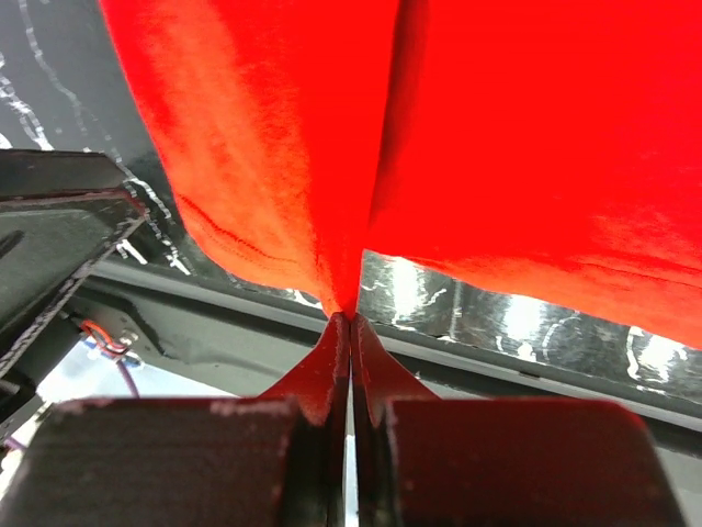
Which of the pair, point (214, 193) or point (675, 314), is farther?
point (214, 193)

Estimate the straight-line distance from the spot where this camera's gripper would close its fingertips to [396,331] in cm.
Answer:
7.3

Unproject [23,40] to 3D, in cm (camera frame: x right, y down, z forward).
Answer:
(-13.0, -8.9, 16.6)

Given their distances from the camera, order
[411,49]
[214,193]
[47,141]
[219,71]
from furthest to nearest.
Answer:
[47,141] > [214,193] > [219,71] > [411,49]

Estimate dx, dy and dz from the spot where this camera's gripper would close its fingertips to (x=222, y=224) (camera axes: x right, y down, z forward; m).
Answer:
(-0.055, -0.038, 0.035)

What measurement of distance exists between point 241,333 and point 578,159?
0.748ft

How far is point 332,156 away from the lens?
0.455ft

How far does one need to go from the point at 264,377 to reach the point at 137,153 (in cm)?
18.9

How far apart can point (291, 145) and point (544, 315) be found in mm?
117

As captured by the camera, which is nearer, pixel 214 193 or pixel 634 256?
pixel 634 256

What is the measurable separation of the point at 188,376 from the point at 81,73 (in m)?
0.283

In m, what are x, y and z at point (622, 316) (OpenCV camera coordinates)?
(0.093, 0.017, 0.148)

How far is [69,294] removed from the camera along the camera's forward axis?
0.482 feet

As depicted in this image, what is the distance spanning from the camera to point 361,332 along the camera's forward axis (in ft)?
0.407

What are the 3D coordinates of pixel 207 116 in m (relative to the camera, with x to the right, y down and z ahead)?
(-0.051, -0.052, 0.148)

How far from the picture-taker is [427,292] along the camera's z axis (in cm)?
18.7

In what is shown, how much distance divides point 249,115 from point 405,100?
0.171 ft

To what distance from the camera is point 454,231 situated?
0.145 m

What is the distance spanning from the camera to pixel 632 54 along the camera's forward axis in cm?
9.6

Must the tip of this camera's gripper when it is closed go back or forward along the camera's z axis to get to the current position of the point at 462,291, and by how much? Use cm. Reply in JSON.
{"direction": "forward", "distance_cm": 2.9}

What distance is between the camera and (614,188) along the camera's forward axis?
0.119 m

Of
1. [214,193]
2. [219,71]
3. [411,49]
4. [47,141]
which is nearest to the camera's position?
[411,49]

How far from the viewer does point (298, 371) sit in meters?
0.094

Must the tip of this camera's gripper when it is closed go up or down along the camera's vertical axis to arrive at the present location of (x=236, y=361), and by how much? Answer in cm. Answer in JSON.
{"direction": "down", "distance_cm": 5.0}

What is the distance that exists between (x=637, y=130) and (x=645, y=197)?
20mm

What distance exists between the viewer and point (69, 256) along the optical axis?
0.142 m

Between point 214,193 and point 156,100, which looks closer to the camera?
point 156,100
